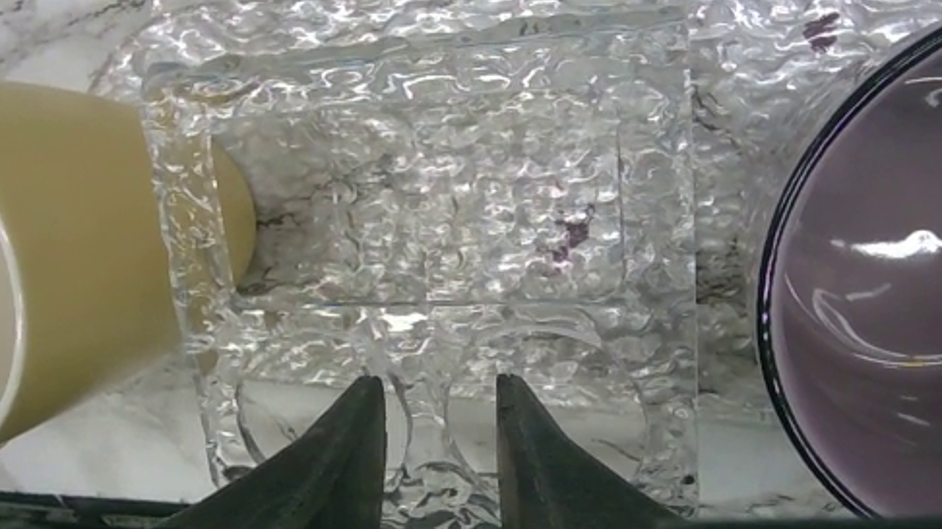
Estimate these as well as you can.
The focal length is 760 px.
my fingertips and the yellow mug seen at (14, 281), less than 10cm apart? Yes or no?
yes

my fingertips and the purple mug seen at (919, 283), less than 30cm apart? Yes or no?
yes

